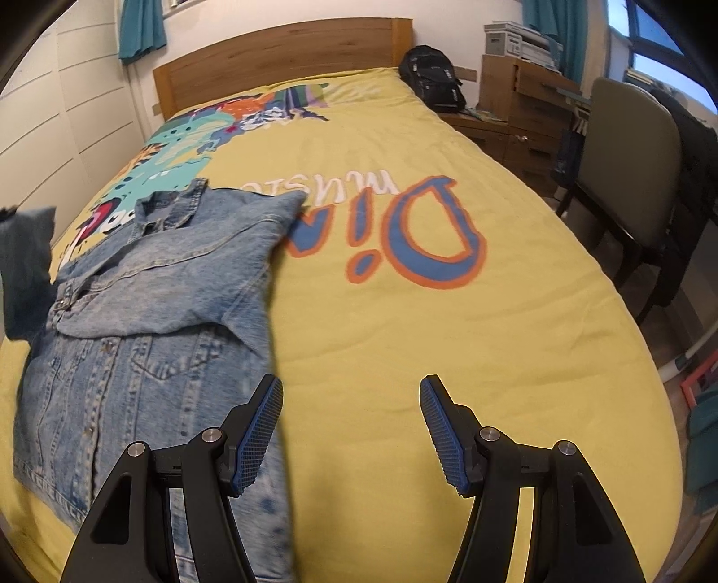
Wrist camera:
Along the camera's viewing axis, the black backpack at pixel (x=433, y=83) is 40.4in out.
The straight-line distance between the yellow printed bedspread at pixel (x=404, y=314) and the surface at (x=551, y=300) is 6.6in.
Along the camera's viewing axis, the surface at (x=424, y=180) is 16.1in out.
Along the camera's viewing axis, the blue denim jacket at pixel (x=148, y=314) is 9.5in out.
Between the yellow printed bedspread at pixel (x=404, y=314) and the wooden desk at pixel (x=516, y=103), the one more in the foreground is the yellow printed bedspread.
